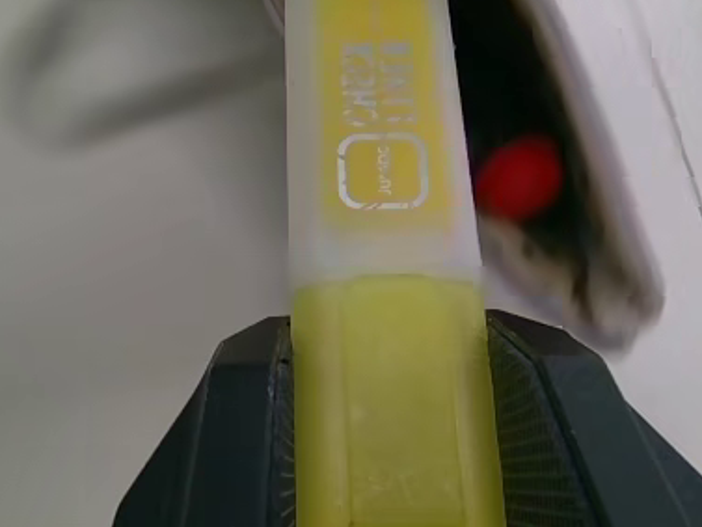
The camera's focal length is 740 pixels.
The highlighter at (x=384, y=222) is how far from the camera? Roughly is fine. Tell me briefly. Its depth is about 96mm.
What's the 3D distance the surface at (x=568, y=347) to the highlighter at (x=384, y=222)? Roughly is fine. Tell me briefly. Close to 28mm.
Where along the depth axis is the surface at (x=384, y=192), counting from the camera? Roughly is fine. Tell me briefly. I'd say 98mm.
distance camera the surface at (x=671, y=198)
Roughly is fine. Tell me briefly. Roughly 272mm.
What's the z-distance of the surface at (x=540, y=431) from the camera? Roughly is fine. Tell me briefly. It's 71mm away.
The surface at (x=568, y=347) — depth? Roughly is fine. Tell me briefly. Close to 83mm.
